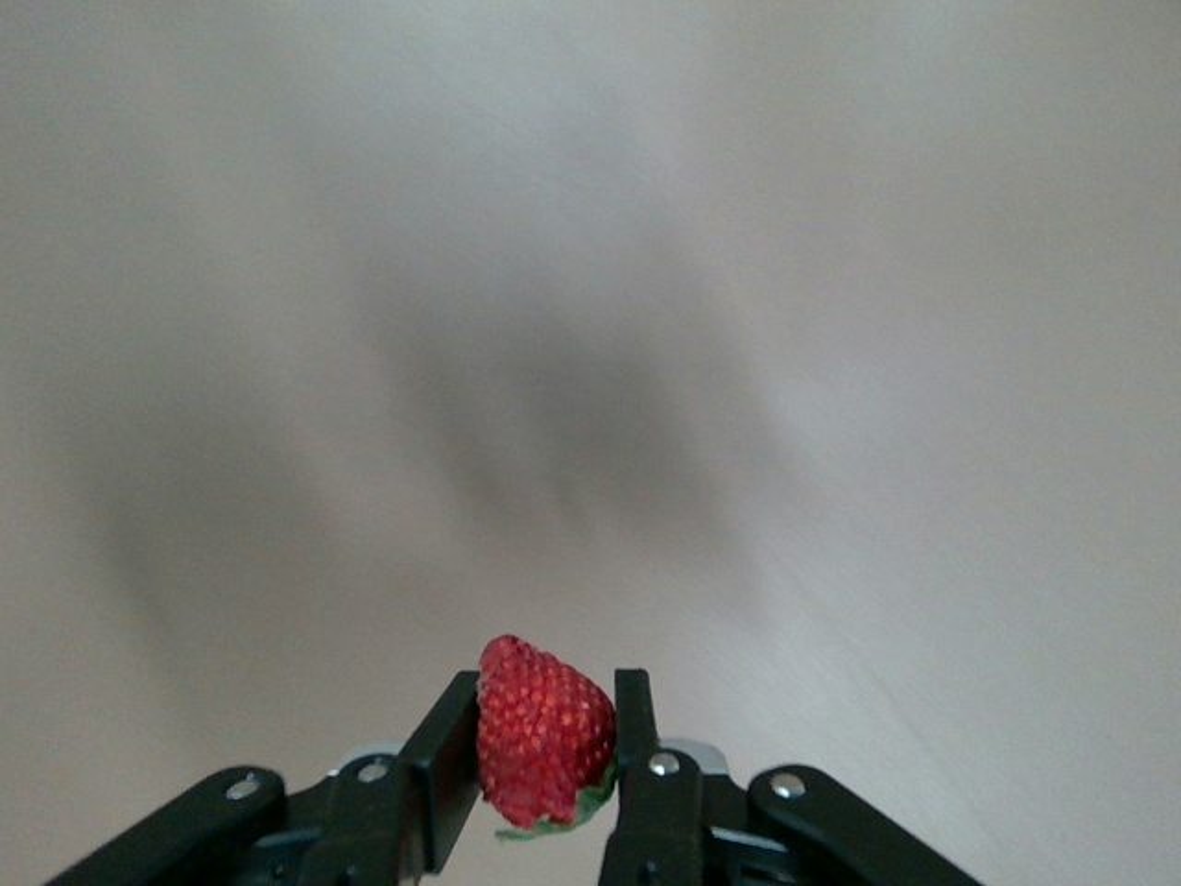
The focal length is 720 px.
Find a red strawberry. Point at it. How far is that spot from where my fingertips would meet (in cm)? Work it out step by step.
Where the fingertips would meet: pixel (548, 706), depth: about 16.4 cm
Red strawberry: pixel (547, 720), depth: about 12.9 cm
Ahead = object depth - fingertip depth = 12.9 - 16.4 = -3.5 cm
Right of the fingertips: about 0.2 cm
Down from the fingertips: about -1.0 cm
Straight-line distance = sqrt(ahead^2 + right^2 + down^2) = sqrt((-3.5)^2 + 0.2^2 + (-1.0)^2) = 3.6 cm
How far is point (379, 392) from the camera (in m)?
0.269
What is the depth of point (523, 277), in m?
0.265
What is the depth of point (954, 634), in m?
0.245
